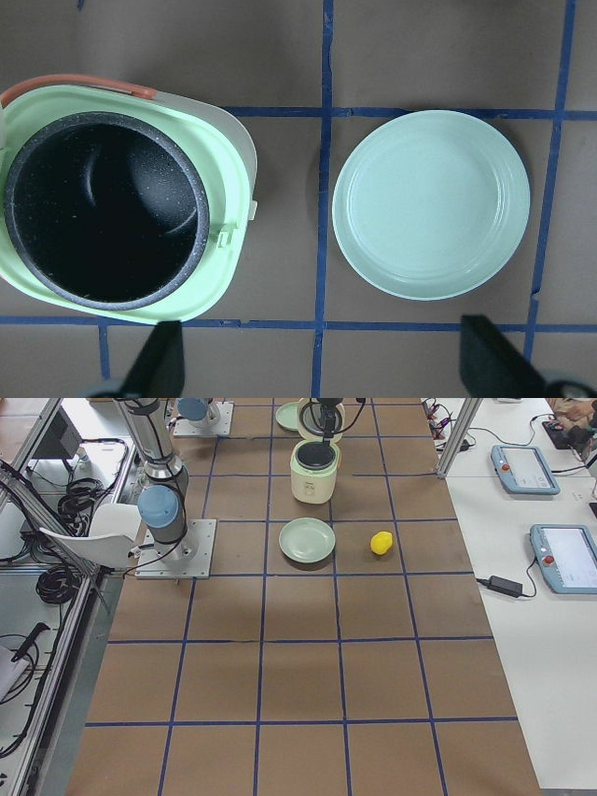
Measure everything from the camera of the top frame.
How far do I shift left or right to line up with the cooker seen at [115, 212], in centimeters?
16.8 centimeters to the left.
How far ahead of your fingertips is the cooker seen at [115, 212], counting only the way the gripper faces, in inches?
10.1 inches.
